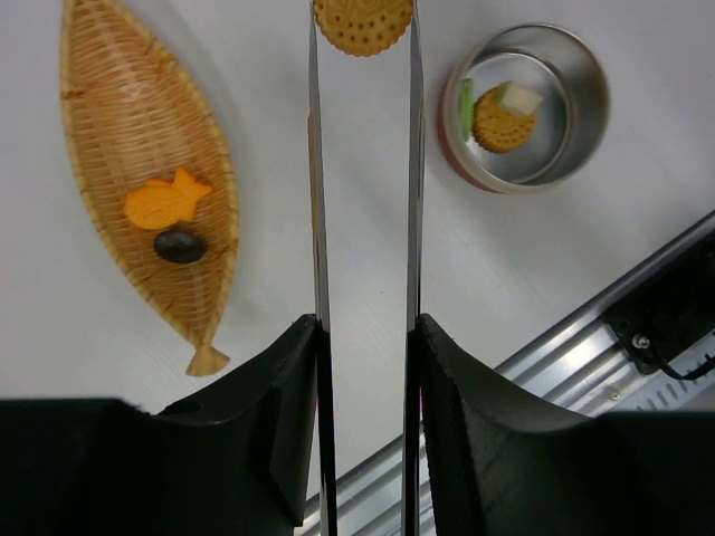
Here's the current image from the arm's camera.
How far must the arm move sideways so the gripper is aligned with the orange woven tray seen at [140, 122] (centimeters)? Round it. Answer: left 17 cm
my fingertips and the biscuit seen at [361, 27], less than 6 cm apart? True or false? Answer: false
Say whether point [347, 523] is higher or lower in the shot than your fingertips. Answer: lower
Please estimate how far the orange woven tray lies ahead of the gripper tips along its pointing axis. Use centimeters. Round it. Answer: 20 cm
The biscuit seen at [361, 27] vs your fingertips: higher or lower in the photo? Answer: higher
